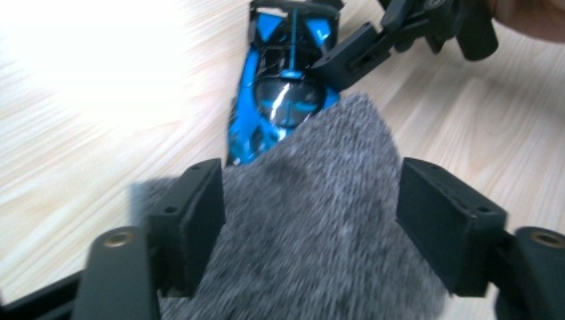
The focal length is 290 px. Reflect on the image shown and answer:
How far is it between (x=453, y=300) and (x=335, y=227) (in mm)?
66

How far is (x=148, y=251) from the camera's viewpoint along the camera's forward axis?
2.41 inches

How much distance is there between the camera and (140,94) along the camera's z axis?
20.2 centimetres

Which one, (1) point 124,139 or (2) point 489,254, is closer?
(2) point 489,254

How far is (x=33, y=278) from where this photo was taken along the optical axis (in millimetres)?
134

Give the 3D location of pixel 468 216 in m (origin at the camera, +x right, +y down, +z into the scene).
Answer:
(0.042, 0.013, 0.065)

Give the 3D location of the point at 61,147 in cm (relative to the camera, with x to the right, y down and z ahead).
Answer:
(-13.4, -0.8, 17.4)

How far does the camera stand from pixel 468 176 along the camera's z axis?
0.181 m

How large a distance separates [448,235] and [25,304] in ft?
0.306

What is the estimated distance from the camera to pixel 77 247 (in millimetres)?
143

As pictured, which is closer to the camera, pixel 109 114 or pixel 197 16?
pixel 109 114

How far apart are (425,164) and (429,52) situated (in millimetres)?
204

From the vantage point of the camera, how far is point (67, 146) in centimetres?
17.5

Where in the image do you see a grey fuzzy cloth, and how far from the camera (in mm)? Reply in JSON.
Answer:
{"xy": [313, 240], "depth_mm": 149}

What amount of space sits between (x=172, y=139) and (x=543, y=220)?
22.8 cm

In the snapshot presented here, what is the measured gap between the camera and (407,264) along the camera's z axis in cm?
14.0

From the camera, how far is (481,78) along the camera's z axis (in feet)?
0.777
